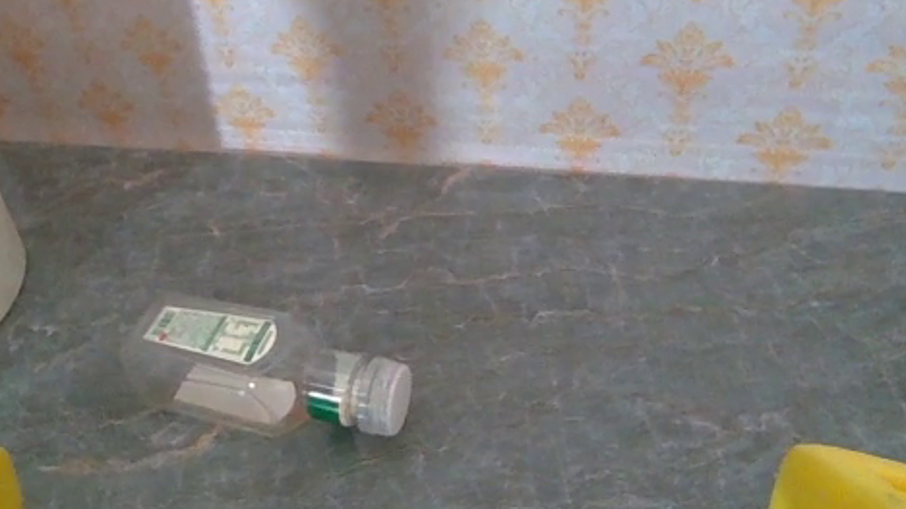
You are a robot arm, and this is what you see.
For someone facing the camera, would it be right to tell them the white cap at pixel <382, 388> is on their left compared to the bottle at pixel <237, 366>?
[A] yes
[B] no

A

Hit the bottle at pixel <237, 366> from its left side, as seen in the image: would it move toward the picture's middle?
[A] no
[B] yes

B

